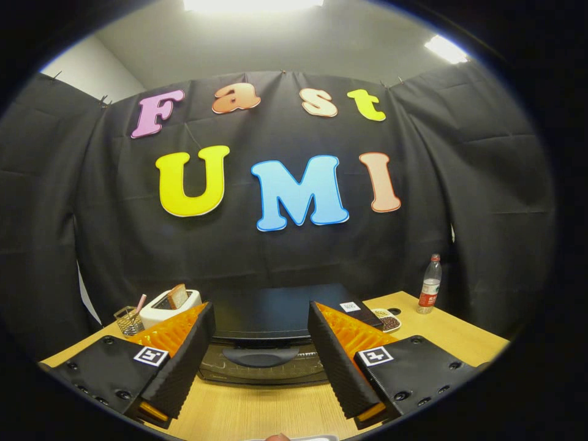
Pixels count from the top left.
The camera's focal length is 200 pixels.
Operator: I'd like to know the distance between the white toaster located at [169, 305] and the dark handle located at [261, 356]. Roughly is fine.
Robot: About 357 mm
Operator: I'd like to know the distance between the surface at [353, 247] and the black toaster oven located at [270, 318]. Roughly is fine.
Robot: About 522 mm
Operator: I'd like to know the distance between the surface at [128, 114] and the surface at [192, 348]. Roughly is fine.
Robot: About 1197 mm
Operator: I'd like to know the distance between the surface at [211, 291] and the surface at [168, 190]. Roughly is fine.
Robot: About 468 mm
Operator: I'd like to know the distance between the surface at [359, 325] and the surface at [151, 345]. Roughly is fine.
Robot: About 117 mm
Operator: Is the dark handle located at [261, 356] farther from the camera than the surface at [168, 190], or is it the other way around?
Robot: The surface at [168, 190]
